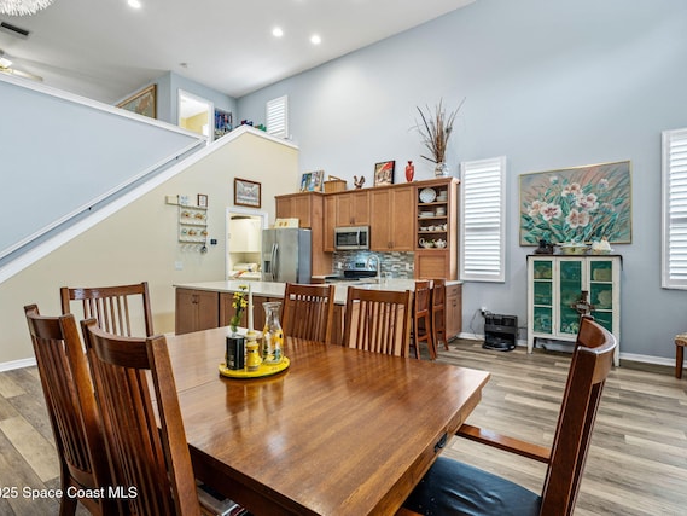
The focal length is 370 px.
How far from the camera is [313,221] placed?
6.46 meters

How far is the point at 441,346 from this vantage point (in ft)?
15.7

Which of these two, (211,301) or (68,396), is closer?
(68,396)

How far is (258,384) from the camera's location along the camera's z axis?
1358 mm

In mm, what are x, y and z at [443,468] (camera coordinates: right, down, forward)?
(349, 727, 1253)

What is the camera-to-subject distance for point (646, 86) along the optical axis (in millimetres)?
4005

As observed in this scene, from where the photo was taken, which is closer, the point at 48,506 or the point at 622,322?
the point at 48,506

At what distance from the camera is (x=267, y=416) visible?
1.08 m

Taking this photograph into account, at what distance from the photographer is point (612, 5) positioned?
4.22 meters

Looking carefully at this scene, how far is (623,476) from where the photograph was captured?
6.31ft

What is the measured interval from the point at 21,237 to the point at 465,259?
6.17 metres

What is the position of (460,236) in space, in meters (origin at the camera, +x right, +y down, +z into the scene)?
(1.71, -0.32, 5.24)

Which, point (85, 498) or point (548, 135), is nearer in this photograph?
point (85, 498)

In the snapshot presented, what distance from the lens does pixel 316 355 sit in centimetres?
172

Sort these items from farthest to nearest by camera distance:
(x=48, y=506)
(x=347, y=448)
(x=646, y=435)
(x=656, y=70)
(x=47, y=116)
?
(x=47, y=116)
(x=656, y=70)
(x=646, y=435)
(x=48, y=506)
(x=347, y=448)

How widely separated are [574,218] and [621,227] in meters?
0.49

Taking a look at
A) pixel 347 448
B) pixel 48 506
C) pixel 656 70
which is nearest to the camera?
pixel 347 448

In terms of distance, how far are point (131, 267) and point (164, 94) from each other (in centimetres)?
442

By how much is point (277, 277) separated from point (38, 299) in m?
3.06

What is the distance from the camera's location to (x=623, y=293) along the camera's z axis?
413cm

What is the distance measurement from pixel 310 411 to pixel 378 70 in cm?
644

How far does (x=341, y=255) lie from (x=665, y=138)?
4.70 metres

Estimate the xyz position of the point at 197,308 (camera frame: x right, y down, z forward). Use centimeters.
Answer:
(-168, 59, 432)
